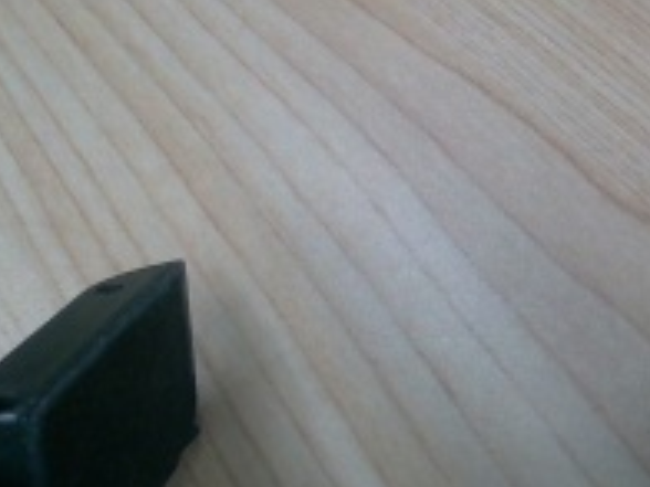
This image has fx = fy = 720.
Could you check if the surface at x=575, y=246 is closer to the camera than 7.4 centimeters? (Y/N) N
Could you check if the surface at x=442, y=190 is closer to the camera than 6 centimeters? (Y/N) N
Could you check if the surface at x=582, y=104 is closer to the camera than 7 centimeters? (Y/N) N
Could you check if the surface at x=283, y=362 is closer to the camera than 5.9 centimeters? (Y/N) N
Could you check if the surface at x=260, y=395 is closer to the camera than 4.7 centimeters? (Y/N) N
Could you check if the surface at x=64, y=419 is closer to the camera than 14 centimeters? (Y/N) Y
